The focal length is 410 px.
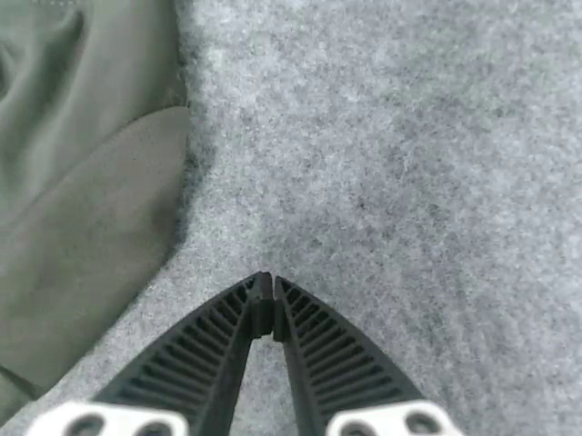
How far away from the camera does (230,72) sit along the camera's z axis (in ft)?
0.484

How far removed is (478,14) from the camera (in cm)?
14.4

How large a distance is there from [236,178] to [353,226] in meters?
0.044

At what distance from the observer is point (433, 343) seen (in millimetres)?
134

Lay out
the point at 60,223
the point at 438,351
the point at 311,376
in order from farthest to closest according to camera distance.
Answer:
the point at 438,351, the point at 60,223, the point at 311,376

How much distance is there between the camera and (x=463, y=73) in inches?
5.59

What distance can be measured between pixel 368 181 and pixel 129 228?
7.8 cm

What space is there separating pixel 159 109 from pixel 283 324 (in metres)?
0.075

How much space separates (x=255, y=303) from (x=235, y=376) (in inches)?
0.85

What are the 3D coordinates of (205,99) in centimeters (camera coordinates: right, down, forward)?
(-3.4, -4.3, 14.7)

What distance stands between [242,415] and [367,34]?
0.448ft

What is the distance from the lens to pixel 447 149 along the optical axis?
0.140m

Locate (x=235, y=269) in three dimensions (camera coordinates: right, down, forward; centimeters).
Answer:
(-2.2, 1.7, 14.0)

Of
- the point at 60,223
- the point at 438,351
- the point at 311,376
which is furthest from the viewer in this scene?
the point at 438,351

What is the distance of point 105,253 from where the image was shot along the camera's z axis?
119 mm

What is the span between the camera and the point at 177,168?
0.409ft

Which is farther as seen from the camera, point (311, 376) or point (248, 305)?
point (248, 305)

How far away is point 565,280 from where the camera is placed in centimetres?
13.3

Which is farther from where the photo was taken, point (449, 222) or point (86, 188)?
point (449, 222)

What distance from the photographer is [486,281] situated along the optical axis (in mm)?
134

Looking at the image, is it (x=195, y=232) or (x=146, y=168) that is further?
(x=195, y=232)

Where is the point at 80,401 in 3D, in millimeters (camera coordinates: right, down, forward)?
(-73, 61, 138)

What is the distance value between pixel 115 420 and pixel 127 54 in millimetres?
103
